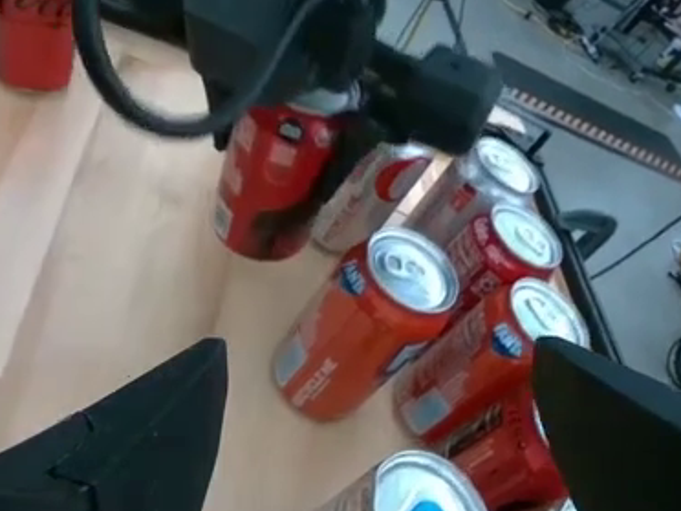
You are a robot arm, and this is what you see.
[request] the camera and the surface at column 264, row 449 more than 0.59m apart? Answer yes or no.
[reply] no
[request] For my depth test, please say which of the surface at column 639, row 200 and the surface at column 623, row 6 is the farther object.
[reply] surface at column 623, row 6
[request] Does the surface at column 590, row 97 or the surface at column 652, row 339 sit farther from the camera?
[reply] surface at column 590, row 97
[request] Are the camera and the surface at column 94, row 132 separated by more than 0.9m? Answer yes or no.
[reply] no
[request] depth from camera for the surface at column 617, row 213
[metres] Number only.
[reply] 2.79
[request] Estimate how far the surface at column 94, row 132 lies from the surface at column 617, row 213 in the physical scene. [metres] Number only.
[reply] 2.75
